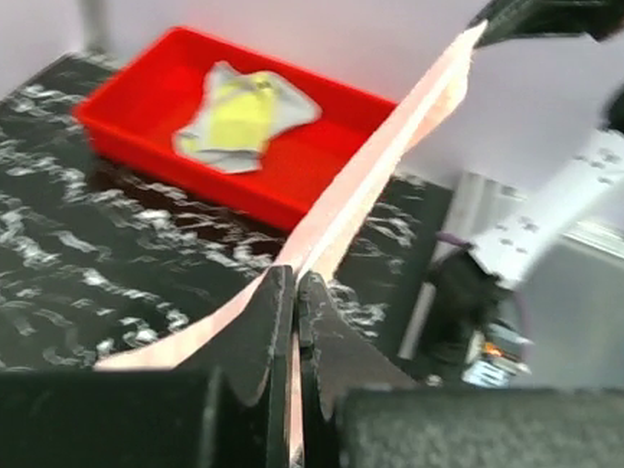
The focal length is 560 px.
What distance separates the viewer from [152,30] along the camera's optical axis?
1011 mm

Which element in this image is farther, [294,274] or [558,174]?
[558,174]

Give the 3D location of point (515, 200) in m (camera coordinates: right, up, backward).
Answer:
(0.335, 0.055, -0.927)

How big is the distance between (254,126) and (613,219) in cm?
59.9

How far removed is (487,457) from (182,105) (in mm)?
990

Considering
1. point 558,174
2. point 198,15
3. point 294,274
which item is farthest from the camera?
point 198,15

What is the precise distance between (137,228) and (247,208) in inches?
6.13

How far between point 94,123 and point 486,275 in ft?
1.87

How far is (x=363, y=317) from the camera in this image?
74.8cm

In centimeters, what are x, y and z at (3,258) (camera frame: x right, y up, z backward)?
(-40.2, -3.2, -72.4)

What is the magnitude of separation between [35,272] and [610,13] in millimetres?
688

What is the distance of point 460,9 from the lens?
784 mm

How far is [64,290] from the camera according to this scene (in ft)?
2.33

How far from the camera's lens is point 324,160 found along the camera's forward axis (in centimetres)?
91.6

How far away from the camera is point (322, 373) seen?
0.08 meters

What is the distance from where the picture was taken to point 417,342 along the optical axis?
72.9 centimetres

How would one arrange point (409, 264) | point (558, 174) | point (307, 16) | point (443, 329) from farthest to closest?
point (307, 16)
point (409, 264)
point (443, 329)
point (558, 174)

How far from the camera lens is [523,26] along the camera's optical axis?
0.29 metres

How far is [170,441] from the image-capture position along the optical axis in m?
0.03

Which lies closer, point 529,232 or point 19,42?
point 529,232

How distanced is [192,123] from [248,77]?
12.9cm

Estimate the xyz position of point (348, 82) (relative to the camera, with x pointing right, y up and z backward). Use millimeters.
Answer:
(60, 255, -936)

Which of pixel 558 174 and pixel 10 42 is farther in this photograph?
pixel 10 42
